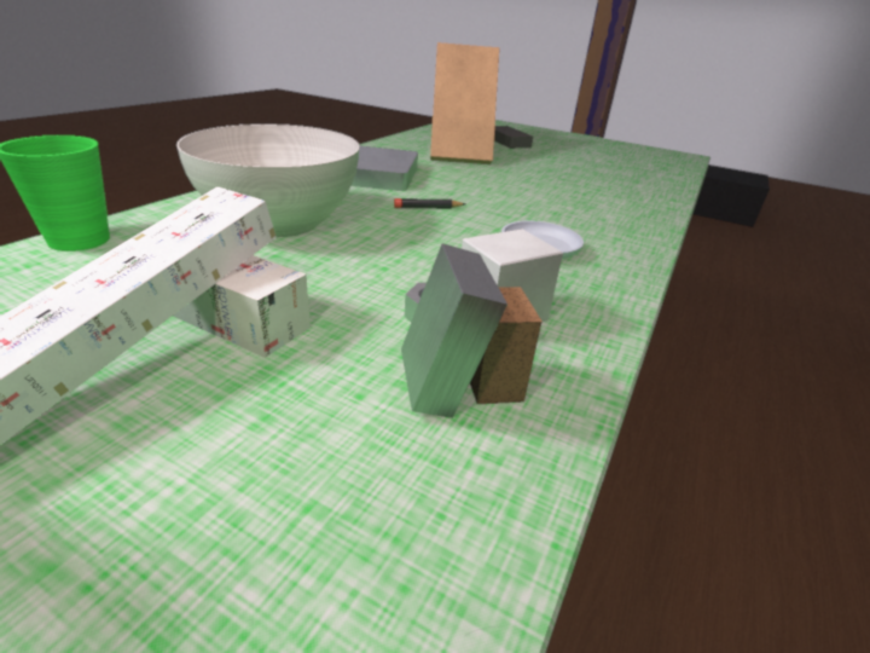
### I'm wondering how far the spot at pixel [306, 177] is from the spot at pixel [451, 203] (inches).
8 inches.

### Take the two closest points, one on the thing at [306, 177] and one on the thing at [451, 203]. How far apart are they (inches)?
3 inches.

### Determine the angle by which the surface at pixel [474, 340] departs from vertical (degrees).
0°.

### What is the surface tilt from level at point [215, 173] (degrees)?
84°.

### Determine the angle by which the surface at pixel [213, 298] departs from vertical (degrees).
0°.

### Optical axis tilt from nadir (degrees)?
58°.

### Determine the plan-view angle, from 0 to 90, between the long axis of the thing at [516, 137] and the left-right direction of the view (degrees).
65°.

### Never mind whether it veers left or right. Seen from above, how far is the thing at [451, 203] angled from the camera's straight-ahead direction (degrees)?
77°.

